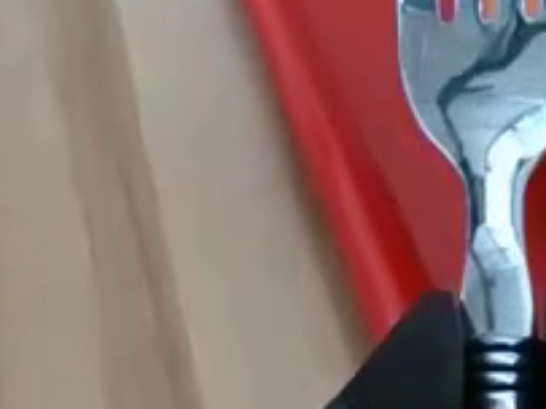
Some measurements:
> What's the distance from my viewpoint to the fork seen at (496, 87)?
Roughly 11 cm.
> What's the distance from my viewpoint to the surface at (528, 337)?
Roughly 9 cm.
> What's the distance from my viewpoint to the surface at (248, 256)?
Roughly 24 cm.
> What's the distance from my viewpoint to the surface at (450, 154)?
Roughly 11 cm.
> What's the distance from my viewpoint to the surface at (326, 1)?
Roughly 30 cm.
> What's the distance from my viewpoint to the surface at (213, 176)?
Roughly 26 cm.
